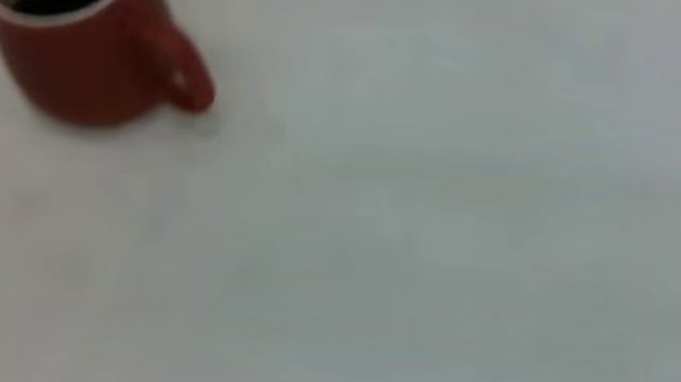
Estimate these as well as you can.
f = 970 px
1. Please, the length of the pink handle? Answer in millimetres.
56 mm
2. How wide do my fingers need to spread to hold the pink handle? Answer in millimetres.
23 mm
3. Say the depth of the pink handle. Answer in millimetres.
540 mm
